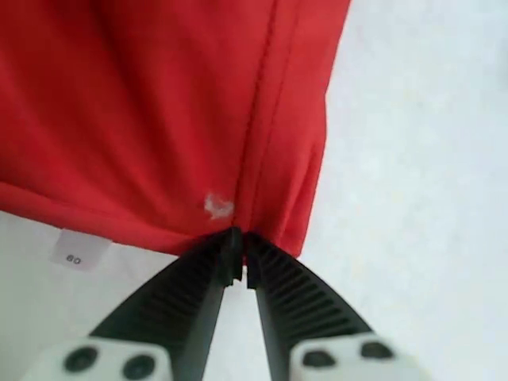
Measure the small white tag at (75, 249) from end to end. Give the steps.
Actual span ≈ 1.6 cm
Edges: (56, 243), (100, 257)
Span in the image = sqrt((100 - 56)^2 + (257 - 243)^2) = 46 px
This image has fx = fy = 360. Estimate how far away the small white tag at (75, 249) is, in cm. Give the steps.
Distance from the camera = focal length * actual span / span in the image = 360 * 1.6 / 46 = 12.5 cm
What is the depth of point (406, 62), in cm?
10.9
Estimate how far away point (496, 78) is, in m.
0.110
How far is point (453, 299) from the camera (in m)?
0.134
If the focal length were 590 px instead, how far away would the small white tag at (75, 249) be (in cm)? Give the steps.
Distance from the camera = focal length * actual span / span in the image = 590 * 1.6 / 46 = 20.5 cm
